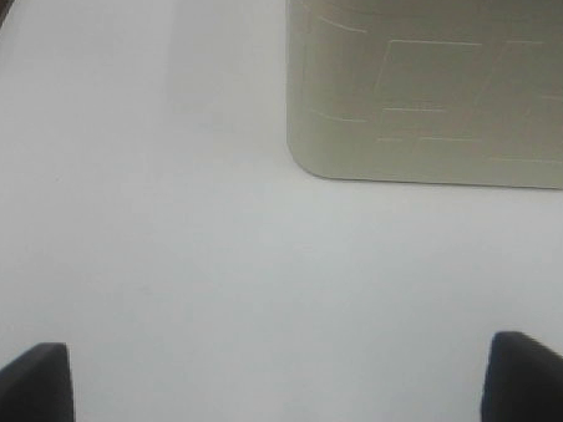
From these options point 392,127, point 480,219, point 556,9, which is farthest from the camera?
point 480,219

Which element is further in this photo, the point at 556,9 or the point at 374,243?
the point at 374,243

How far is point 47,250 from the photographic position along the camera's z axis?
14.93 inches

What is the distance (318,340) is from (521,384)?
0.258 m

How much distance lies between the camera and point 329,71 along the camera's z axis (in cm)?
33.4

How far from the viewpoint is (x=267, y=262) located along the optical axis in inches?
15.17

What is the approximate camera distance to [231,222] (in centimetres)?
40.0

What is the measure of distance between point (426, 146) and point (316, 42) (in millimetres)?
106

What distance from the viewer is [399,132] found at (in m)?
0.374

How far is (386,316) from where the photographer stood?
0.370 m

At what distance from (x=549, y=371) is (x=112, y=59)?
0.437m

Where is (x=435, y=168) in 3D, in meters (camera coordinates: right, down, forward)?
(0.100, -0.027, 0.408)

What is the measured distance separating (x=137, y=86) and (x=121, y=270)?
156 mm

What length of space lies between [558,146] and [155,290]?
25.7 centimetres

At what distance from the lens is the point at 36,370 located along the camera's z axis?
10.2 cm

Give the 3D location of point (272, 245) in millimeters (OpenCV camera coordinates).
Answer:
(-6, 22, 392)

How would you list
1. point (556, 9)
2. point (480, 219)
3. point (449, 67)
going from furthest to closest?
point (480, 219)
point (449, 67)
point (556, 9)

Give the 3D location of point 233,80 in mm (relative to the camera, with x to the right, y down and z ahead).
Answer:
(-36, -99, 473)

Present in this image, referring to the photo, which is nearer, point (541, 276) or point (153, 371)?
point (153, 371)

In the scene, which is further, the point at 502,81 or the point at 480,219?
the point at 480,219

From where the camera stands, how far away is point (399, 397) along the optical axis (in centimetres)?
34.2

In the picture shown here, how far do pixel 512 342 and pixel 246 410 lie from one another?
24.5cm

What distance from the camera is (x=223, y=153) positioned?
17.00 inches
